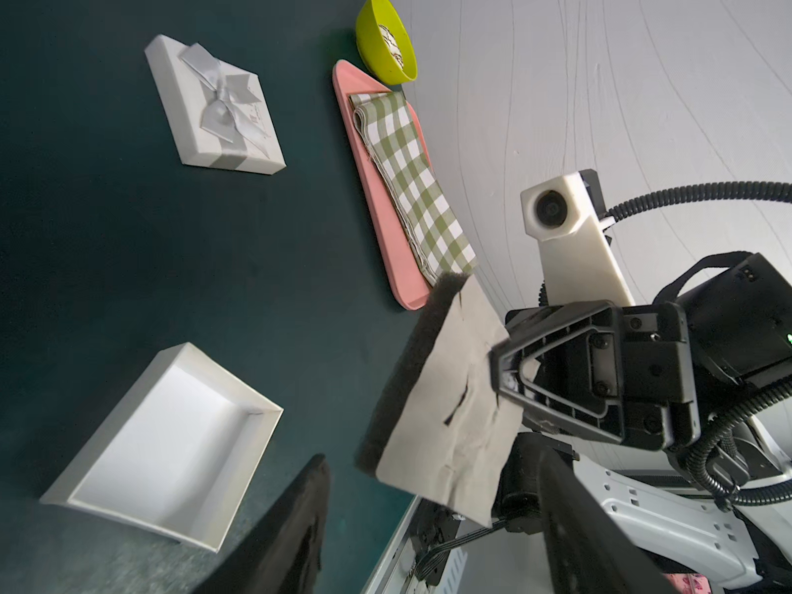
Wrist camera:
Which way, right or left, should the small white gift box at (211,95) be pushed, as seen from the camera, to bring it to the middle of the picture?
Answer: right
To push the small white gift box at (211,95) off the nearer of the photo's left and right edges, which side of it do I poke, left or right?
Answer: right
